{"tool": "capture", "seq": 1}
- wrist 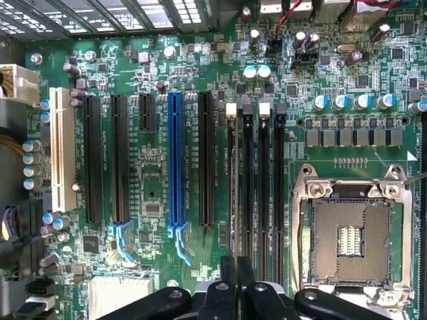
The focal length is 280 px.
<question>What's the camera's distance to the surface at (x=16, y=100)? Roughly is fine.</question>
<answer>19cm</answer>
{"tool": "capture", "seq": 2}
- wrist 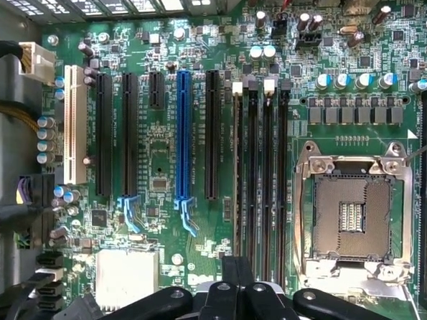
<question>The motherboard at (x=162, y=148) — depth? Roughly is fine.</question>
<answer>21cm</answer>
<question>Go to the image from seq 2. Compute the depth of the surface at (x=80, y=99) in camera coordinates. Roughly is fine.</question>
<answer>21cm</answer>
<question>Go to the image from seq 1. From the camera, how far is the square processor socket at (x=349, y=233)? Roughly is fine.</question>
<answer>19cm</answer>
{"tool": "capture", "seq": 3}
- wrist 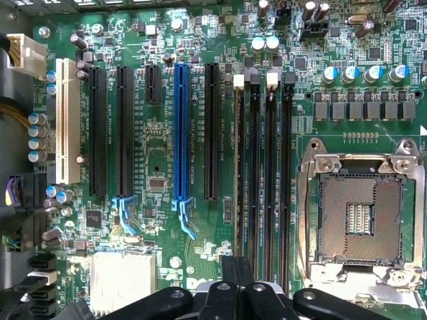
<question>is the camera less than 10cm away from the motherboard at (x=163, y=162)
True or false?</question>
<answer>false</answer>
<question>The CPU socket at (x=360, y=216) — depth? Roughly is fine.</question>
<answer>18cm</answer>
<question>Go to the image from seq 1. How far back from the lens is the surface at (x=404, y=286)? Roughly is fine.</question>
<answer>18cm</answer>
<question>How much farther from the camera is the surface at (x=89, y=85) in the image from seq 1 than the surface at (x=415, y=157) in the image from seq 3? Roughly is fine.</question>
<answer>3cm</answer>
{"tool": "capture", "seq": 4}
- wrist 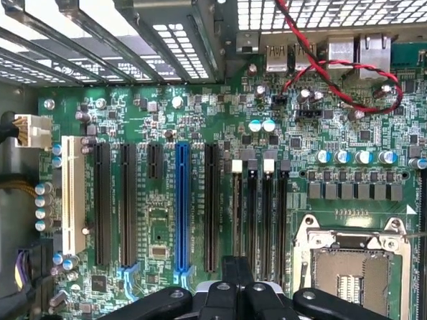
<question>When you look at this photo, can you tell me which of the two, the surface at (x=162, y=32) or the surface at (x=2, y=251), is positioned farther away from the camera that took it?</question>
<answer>the surface at (x=2, y=251)</answer>
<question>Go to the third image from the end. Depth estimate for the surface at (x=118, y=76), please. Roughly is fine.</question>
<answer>21cm</answer>
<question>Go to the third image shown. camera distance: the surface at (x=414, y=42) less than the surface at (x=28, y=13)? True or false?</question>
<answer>true</answer>
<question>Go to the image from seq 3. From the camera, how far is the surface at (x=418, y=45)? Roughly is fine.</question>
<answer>18cm</answer>
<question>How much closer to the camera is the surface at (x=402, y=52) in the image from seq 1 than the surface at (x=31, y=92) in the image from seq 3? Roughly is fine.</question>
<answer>3cm</answer>
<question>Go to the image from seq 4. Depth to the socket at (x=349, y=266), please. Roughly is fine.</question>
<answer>19cm</answer>
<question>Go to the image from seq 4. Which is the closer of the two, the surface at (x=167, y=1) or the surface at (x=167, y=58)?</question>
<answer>the surface at (x=167, y=1)</answer>
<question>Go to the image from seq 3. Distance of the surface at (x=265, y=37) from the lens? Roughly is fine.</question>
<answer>19cm</answer>
